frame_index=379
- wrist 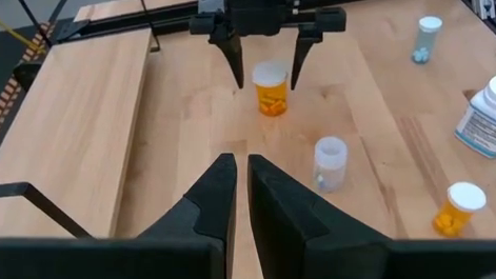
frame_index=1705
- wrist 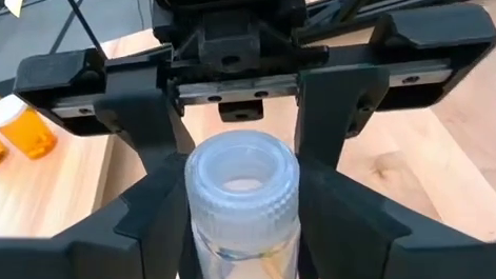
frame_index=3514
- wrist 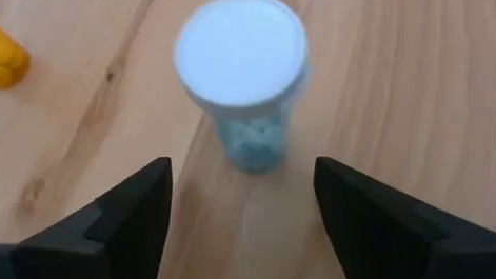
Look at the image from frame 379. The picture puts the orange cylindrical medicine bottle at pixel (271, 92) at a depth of 434 mm.
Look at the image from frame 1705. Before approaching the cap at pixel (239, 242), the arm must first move 1 mm left and 9 mm down.
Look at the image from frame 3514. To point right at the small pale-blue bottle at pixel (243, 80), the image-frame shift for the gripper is up.
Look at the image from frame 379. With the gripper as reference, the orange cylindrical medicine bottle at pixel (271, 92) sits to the right.
